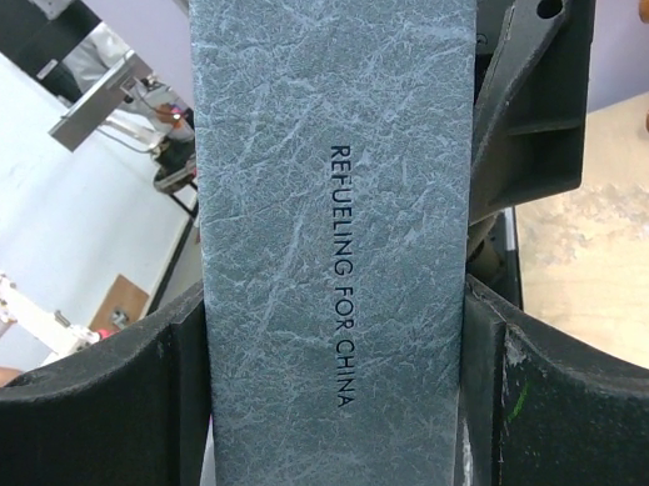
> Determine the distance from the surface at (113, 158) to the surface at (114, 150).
~0.05 m
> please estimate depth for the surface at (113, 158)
It's about 3.02 m away.
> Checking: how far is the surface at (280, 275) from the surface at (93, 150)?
Close to 3.19 m.
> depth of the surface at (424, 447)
It's about 0.12 m away.
